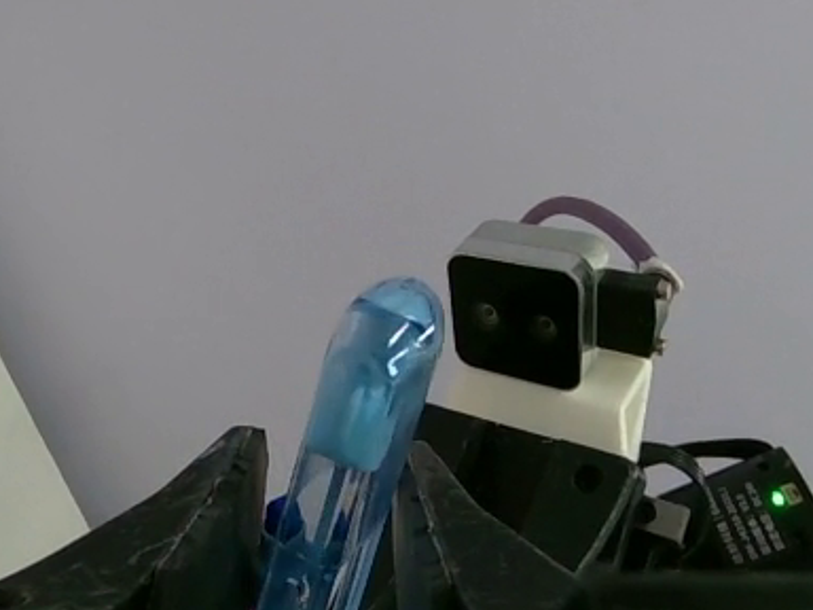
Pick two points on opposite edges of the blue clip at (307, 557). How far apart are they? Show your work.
True span ≈ 1.8 cm
Edge pixels: (264, 547), (369, 573)
Apparent span = √((369 − 264)² + (573 − 547)²) = 108 px
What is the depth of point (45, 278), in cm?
73.9
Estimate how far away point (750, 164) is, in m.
0.630
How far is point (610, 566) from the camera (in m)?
0.212
